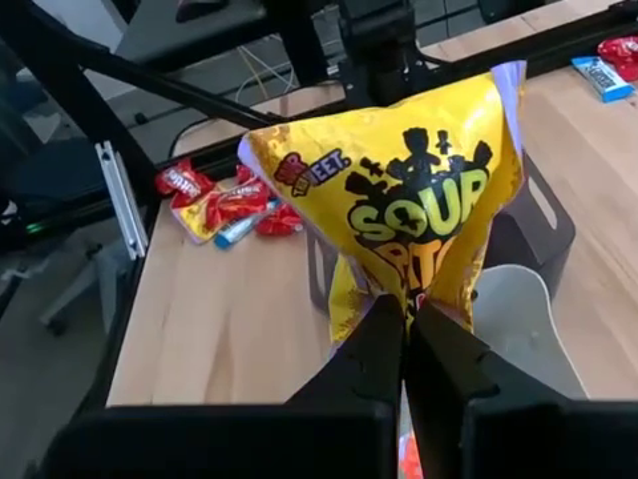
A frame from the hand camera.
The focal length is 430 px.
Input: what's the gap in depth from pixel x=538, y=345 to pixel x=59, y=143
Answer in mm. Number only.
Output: 1415
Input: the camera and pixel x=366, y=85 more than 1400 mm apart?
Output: No.
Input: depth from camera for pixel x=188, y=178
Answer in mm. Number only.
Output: 600
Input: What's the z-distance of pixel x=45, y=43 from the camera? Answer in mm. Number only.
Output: 487
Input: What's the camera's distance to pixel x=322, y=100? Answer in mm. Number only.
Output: 686
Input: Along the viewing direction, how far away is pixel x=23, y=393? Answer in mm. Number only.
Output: 1703
